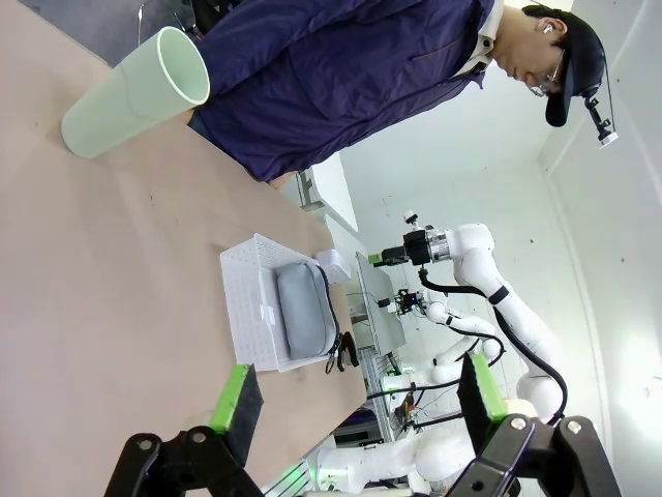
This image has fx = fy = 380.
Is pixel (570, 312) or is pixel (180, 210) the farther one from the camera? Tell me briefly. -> That would be pixel (570, 312).
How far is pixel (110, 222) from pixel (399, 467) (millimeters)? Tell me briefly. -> About 929 millimetres apart.
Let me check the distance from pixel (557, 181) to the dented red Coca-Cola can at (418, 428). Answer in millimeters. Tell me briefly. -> The camera can't see the dented red Coca-Cola can from here.
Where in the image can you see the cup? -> (136, 93)
